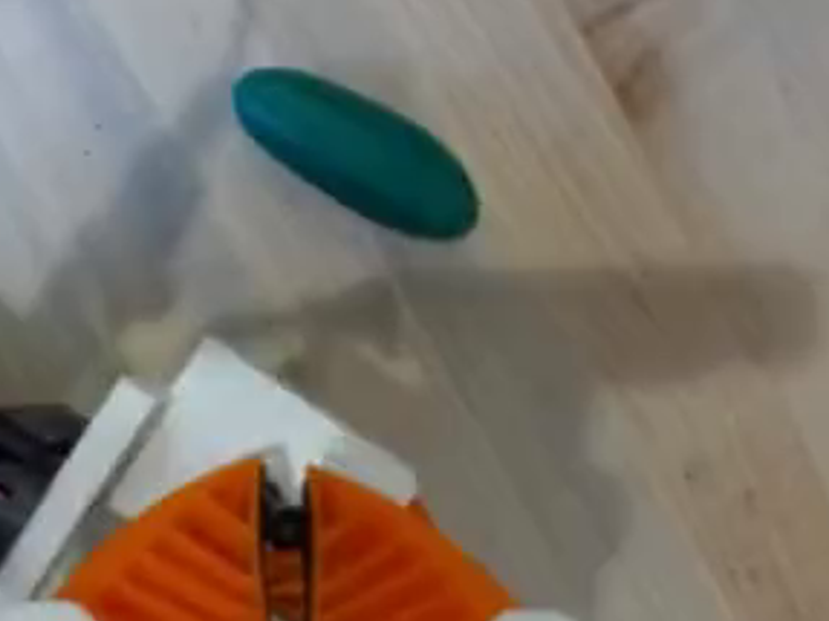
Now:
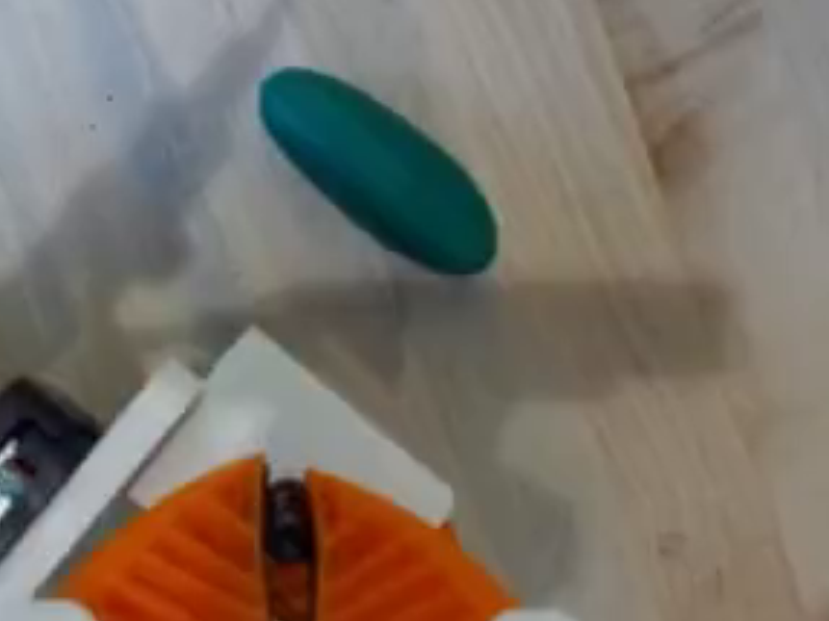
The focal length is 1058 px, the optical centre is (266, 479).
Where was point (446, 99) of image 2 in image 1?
[411, 74]
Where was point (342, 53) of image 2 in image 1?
[306, 46]
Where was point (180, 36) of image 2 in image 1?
[155, 57]
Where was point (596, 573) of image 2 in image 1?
[624, 508]
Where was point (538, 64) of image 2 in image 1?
[495, 27]
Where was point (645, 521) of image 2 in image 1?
[665, 450]
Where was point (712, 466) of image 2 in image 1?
[724, 388]
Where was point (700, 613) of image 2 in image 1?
[734, 534]
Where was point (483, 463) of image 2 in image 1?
[498, 416]
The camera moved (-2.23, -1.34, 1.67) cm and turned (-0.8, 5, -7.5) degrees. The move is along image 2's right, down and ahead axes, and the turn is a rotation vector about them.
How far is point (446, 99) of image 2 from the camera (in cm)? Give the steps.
Match in image 1: (411, 74)
Lens distortion: small
Corrected for the turn = (411, 74) rotated by (0.8, -5, 7.5) degrees = (371, 78)
Parallax in x = 371 - 446 = -75 px
Pixels from centre = 371 - 266 = 105 px
Depth = (focal length × move right - pixels from centre × move ahead) / parallax = (1058 × (-2.23) - 105 × 1.67) / (-75) = (-2359.34 - 175.35) / (-75) = -2534.69 / (-75) = 33.8 cm
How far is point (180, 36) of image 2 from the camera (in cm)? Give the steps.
Match in image 1: (155, 57)
Lens distortion: small
Corrected for the turn = (155, 57) rotated by (0.8, -5, 7.5) degrees = (118, 18)
Parallax in x = 118 - 180 = -62 px
Pixels from centre = 118 - 266 = -148 px
Depth = (focal length × move right - pixels from centre × move ahead) / parallax = (1058 × (-2.23) - (-148) × 1.67) / (-62) = (-2359.34 - (-247.16)) / (-62) = -2112.18 / (-62) = 34.1 cm
